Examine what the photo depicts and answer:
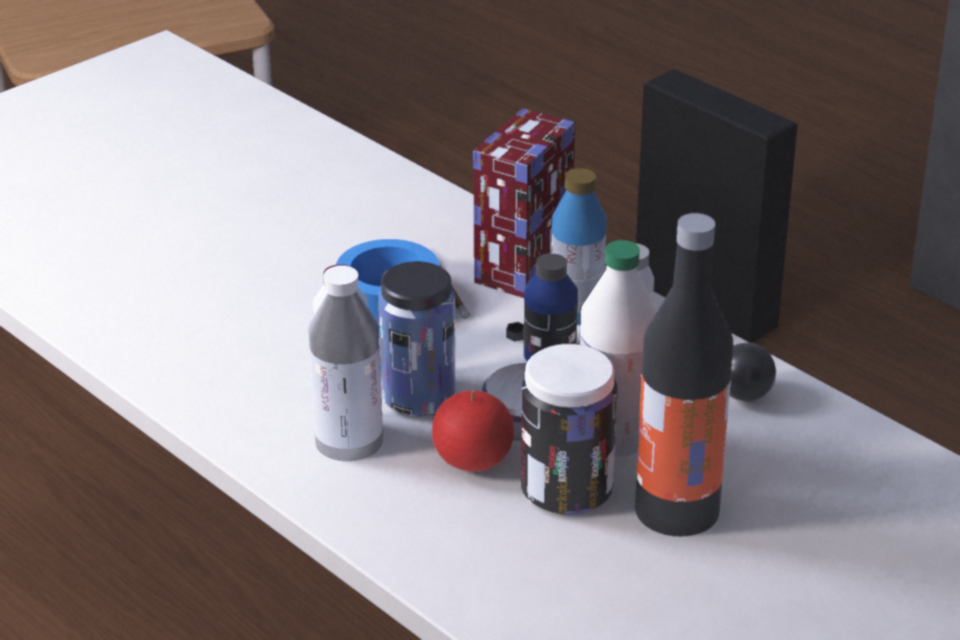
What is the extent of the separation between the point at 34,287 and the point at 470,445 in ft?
1.859

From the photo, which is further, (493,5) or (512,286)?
(493,5)

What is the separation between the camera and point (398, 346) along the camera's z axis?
6.173 ft

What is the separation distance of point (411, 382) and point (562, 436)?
0.205 meters

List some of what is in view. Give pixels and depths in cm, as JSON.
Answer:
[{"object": "jar", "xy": [568, 429], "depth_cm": 174.7}]

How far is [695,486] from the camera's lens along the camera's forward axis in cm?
175.3

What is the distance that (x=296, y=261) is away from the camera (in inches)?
84.92

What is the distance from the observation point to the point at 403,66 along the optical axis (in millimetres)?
4224

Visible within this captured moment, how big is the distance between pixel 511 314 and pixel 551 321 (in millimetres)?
119

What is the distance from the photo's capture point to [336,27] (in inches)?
172.31

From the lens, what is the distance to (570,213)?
199.2cm

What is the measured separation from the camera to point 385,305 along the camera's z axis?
187.2 cm

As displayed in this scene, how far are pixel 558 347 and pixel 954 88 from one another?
1.695m

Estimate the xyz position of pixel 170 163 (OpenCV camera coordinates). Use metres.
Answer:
(-0.357, -0.180, 2.331)

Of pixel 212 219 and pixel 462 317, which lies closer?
pixel 462 317

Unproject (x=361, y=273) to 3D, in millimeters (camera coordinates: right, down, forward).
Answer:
(-123, -48, 2094)

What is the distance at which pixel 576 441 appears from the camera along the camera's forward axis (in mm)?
1755

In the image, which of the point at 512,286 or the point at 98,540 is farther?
the point at 98,540
